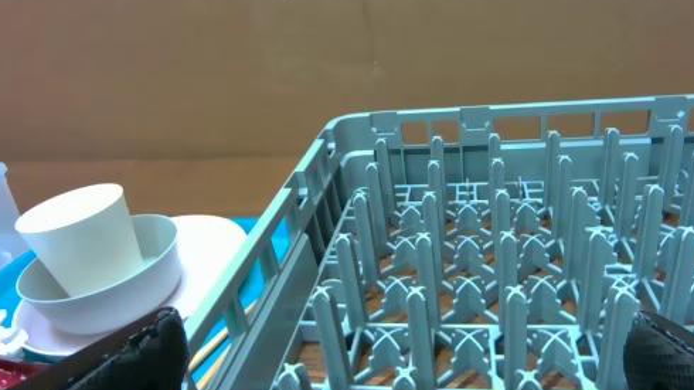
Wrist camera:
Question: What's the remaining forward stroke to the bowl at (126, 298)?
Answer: Something like 20.0 centimetres.

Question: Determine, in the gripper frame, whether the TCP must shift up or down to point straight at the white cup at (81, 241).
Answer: In the gripper's frame, pointing straight at the white cup at (81, 241) requires the gripper to move down.

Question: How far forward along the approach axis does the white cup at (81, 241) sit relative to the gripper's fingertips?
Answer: 22.3 centimetres ahead.

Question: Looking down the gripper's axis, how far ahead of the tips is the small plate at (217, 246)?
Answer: 28.9 centimetres in the pointing direction.

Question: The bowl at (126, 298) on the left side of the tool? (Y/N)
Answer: Y

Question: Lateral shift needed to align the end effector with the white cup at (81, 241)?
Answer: Roughly 25.1 centimetres to the left.

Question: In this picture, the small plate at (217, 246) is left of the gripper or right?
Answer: Going by the photo, left.

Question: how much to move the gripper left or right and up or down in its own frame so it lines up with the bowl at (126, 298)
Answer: The alignment correction needed for the bowl at (126, 298) in the end effector's frame is 21.2 centimetres to the left and 16.4 centimetres down.

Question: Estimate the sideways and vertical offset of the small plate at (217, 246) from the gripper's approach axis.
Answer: It's 17.8 centimetres to the left and 17.7 centimetres down in the gripper's frame.

